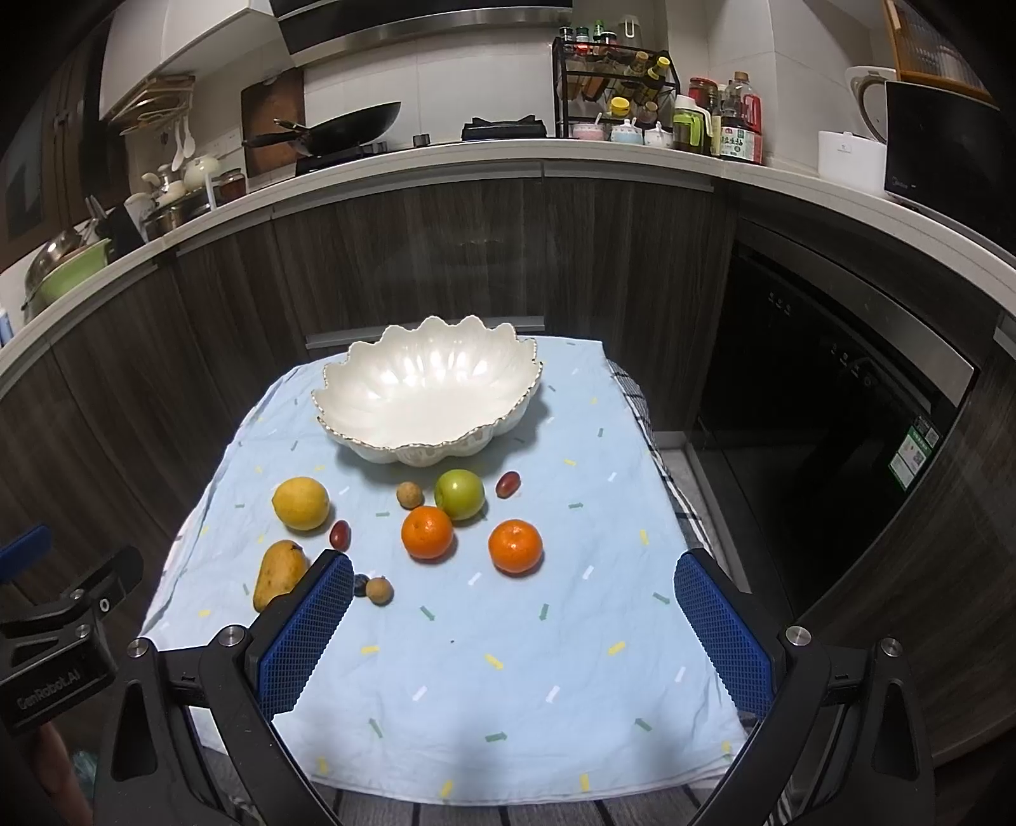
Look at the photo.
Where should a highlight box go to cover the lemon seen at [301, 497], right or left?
Left.
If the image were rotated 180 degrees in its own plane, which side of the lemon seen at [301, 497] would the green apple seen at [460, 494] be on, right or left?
Left.
